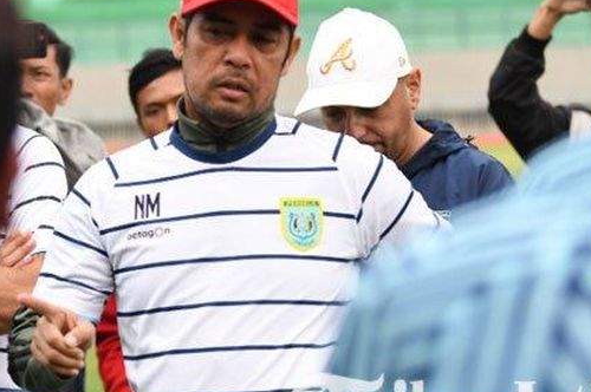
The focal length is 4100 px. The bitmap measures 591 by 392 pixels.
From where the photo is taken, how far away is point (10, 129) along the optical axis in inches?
134

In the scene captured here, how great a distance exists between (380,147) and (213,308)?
2.92 m

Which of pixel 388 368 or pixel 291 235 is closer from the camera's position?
pixel 388 368

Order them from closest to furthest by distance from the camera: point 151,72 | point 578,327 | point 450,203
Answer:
1. point 578,327
2. point 450,203
3. point 151,72

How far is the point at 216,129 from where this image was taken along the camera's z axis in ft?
33.3

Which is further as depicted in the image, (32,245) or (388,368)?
(32,245)

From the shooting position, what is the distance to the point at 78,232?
10042 millimetres

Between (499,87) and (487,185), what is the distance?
71.1 inches

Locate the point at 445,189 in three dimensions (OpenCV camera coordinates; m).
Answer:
(0.44, -0.02, 12.11)

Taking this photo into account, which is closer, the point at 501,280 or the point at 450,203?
the point at 501,280

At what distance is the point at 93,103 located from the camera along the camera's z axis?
78733mm

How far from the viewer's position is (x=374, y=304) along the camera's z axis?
3268 millimetres

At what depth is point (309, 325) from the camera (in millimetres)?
9538

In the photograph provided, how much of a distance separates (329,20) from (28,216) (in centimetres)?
225

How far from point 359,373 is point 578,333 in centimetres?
32

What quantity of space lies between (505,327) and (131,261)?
6.76 meters

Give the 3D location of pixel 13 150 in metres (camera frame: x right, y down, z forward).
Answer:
(-0.24, -0.04, 3.47)

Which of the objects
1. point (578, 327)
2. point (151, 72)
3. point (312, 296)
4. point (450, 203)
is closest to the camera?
point (578, 327)

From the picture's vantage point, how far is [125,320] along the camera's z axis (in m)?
9.87

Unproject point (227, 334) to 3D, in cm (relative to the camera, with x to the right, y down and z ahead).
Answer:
(-16, 32, 947)

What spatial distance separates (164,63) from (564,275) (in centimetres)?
1416

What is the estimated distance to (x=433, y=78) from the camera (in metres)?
78.9

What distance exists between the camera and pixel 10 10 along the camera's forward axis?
11.0ft
